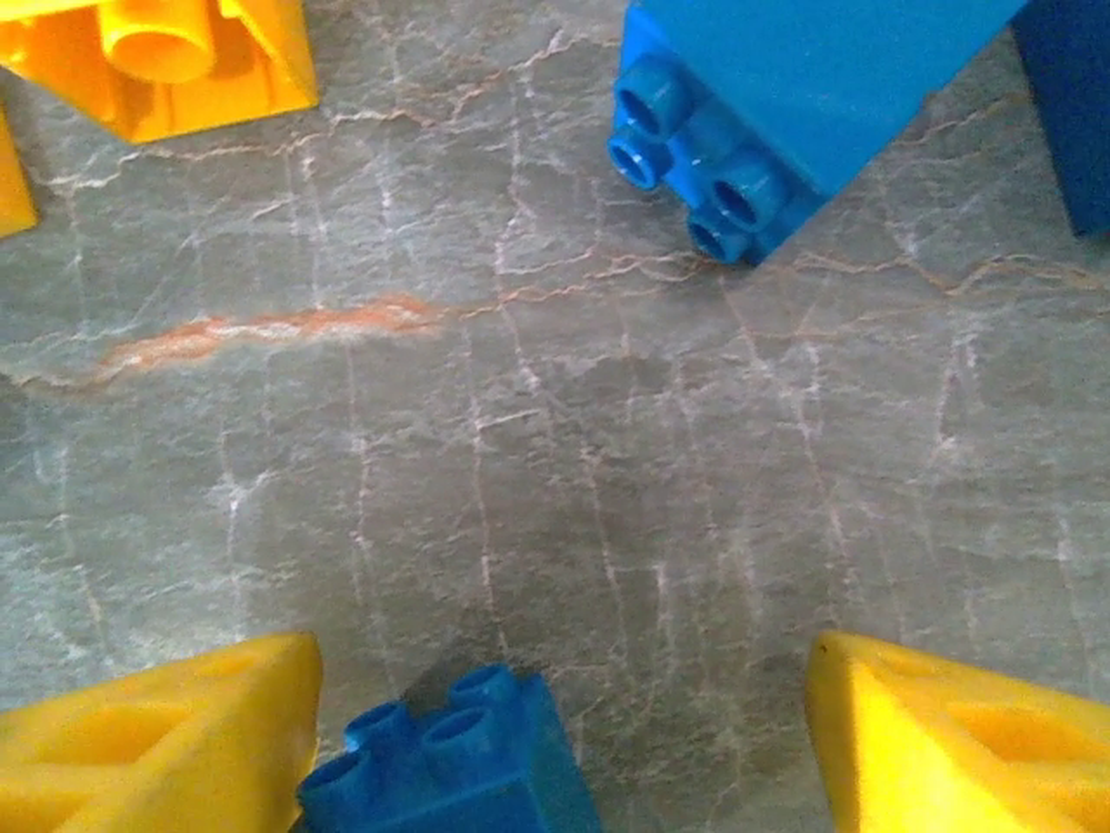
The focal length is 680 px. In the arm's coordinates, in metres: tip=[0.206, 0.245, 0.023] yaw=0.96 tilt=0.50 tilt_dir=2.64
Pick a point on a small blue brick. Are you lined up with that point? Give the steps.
Small blue brick: at (443, 764)
Spot straight below the gripper: (568, 645)
Error right in the image ≈ -0.013 m
Error up in the image ≈ -0.007 m
Image right, in the arm's axes = (cos(yaw), sin(yaw)) = (cos(0.96), sin(0.96)) = (0.574, 0.819)
Image up, in the arm's axes = (-sin(yaw), cos(yaw)) = (-0.819, 0.574)
Move = error right × image right + error up × image up = -0.013 × (0.574, 0.819) + (-0.007) × (-0.819, 0.574) = (-0.002, -0.015) m
New position = tip + move = (0.206, 0.245) + (-0.002, -0.015) = (0.204, 0.230) m
Distance to move = √((-0.002)² + (-0.015)²) = 0.015 m
Lined up (within 0.02 m)? 0.015 < 0.02, so yes
